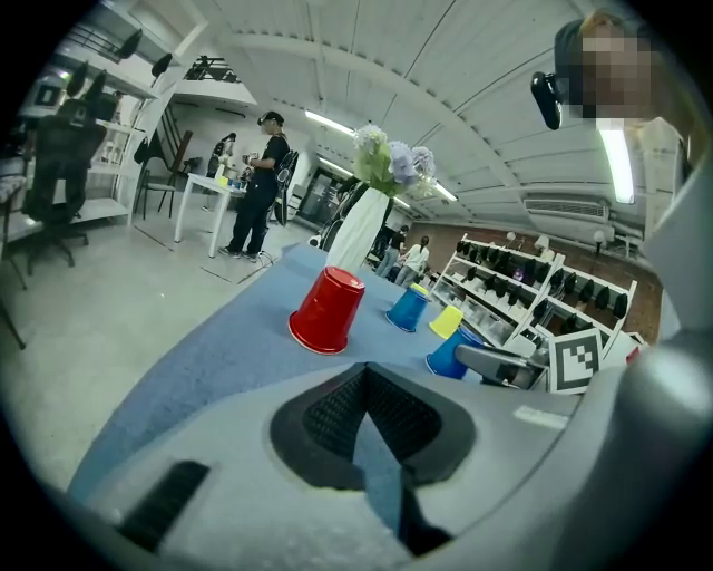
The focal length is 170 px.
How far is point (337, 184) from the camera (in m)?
4.720
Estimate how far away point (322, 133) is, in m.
3.540
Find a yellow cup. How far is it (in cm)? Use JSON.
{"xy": [443, 326], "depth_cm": 40.5}
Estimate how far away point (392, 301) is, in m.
0.470
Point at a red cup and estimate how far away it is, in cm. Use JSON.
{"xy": [320, 323], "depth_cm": 16.3}
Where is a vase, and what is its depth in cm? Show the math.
Pixel: (350, 249)
Edge pixels: (343, 223), (374, 239)
Size in pixels = √((374 − 343)² + (239 − 223)²) = 35 px
Real size ≈ 6.5 cm
Depth = focal length × real size ÷ size in pixels = 170 × 6.5 ÷ 35 = 31.6 cm
